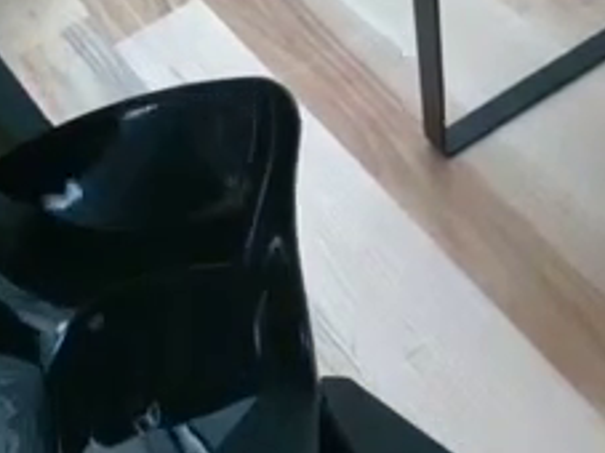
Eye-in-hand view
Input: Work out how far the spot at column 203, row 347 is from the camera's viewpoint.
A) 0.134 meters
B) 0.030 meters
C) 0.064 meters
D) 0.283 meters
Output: A)
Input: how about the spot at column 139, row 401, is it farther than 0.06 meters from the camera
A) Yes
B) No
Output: A)
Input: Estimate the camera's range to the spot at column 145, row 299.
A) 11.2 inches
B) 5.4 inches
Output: B)
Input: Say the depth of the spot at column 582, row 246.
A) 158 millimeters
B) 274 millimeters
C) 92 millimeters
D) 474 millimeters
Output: B)
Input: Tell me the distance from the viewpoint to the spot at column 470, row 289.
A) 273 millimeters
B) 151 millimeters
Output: A)
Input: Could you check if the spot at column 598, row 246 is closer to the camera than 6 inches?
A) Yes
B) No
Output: B)
